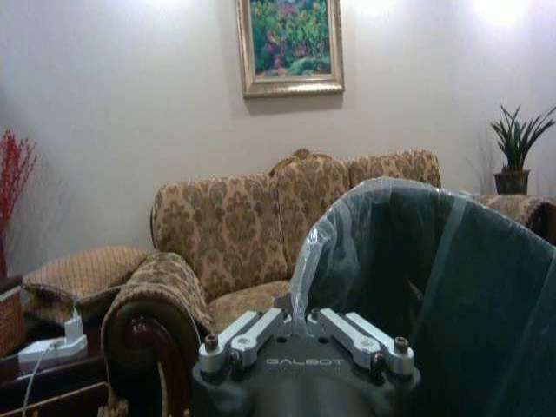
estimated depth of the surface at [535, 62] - 2.84 m.
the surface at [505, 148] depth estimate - 2.52 m.
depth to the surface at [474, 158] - 2.66 m.
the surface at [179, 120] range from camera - 1.88 m.
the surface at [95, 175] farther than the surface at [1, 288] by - 0.62 m.
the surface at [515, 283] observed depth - 0.26 m.
